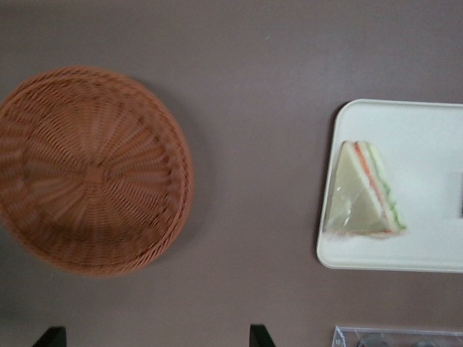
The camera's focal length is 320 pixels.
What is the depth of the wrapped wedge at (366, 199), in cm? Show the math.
Actual size ≈ 13.9 cm
Edge pixels: (364, 235), (371, 144)
Apparent size = √((371 − 364)² + (235 − 144)²) = 91 px
Depth = focal length × actual size ÷ apparent size = 320 × 13.9 ÷ 91 = 48.9 cm
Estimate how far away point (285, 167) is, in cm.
49.4
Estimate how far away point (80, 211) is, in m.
0.498
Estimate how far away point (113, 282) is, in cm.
54.5
